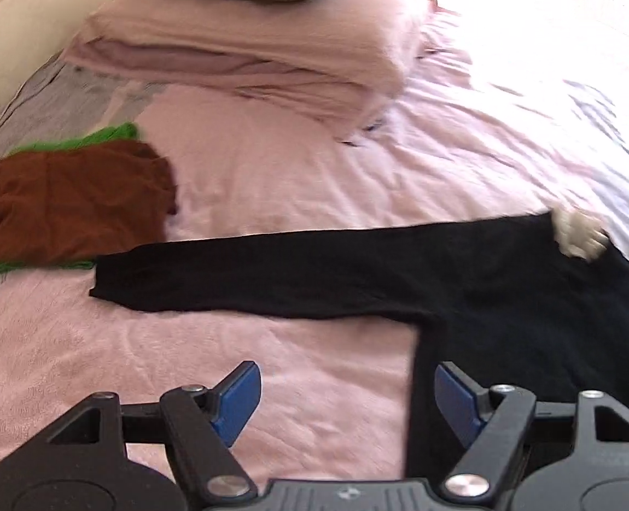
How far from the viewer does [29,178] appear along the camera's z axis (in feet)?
1.645

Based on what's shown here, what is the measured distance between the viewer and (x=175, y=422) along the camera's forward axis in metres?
0.083

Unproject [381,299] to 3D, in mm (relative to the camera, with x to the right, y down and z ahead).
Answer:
(77, 50, 465)

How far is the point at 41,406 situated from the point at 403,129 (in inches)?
26.35

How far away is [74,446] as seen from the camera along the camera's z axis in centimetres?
6.6

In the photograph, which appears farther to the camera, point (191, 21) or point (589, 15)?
point (589, 15)

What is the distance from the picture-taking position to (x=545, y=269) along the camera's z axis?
0.496 metres

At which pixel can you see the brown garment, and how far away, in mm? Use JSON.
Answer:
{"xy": [59, 208], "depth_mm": 491}

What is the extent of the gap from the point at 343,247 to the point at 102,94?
1.891 ft

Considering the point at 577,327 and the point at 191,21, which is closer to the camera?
the point at 577,327

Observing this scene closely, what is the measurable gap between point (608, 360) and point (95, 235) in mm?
679

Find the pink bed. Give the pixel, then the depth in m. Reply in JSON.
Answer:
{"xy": [306, 174], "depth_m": 0.576}

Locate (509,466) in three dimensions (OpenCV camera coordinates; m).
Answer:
(0.036, 0.040, 0.063)

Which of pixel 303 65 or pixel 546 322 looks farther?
pixel 303 65

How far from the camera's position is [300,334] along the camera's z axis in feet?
1.423

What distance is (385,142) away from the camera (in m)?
0.651

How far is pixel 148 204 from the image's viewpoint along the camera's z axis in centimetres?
52.0

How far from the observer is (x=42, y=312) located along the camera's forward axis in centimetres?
41.5

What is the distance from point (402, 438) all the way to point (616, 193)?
24.62 inches
